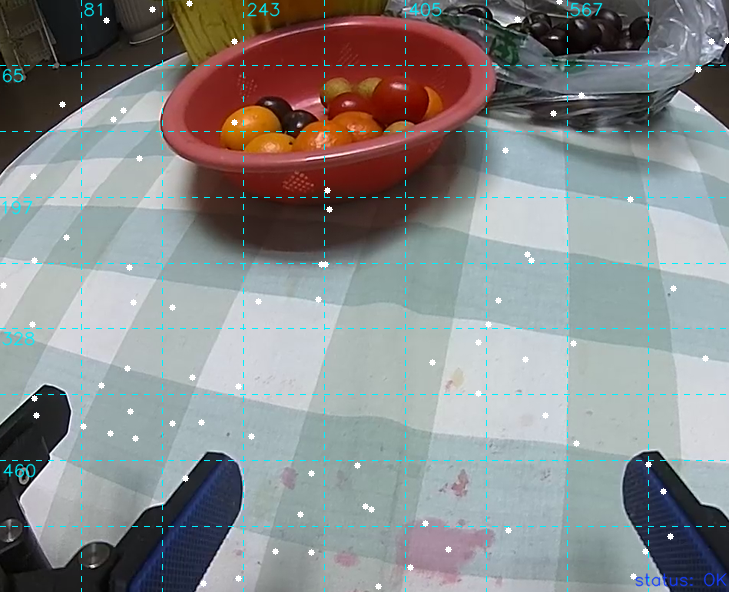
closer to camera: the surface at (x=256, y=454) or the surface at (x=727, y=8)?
the surface at (x=256, y=454)
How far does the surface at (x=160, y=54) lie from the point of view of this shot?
174.9 centimeters
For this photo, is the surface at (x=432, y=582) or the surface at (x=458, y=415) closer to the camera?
the surface at (x=432, y=582)
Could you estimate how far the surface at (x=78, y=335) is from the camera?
22.4 centimeters
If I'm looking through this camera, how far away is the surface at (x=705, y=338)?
18.7 centimeters
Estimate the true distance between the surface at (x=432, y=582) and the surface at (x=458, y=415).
6.7 centimeters
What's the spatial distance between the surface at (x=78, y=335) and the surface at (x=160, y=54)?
202.3 centimeters
